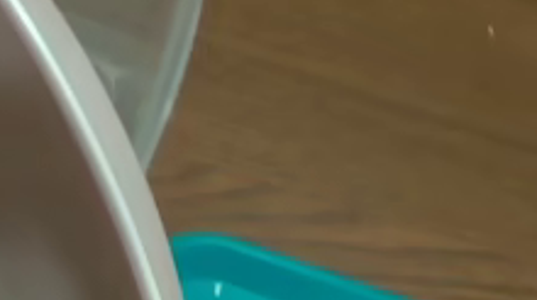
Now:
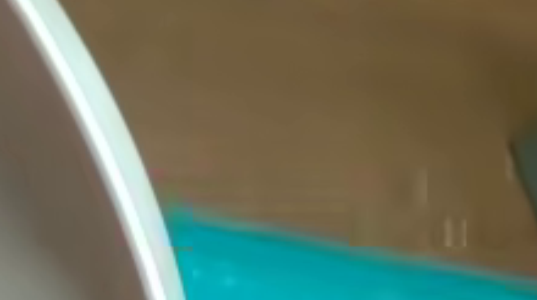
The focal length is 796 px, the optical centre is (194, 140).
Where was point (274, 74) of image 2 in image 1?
[520, 157]
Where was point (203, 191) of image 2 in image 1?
[440, 271]
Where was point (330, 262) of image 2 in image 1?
out of view
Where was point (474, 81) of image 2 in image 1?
out of view
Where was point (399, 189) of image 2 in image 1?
out of view
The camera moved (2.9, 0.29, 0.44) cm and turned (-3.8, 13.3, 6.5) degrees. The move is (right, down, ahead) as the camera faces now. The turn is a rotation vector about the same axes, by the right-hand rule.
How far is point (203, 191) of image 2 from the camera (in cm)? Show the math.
Match in image 1: (440, 271)
Lens distortion: small
Corrected for the turn = (440, 271) rotated by (3.8, -13.3, -6.5) degrees = (257, 196)
Shift in x = 257 - 203 = 54 px
Pixels from centre = 257 - 194 = 63 px
Depth = (focal length * move right - pixels from centre * move ahead) / shift = (796 * 2.9 - 63 * 0.44) / 54 = (2308.4 - 27.72) / 54 = 2280.68 / 54 = 42.2 cm
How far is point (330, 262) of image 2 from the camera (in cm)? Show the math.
Match in image 1: out of view, so can't triangulate
Depth ~ 40.4 cm
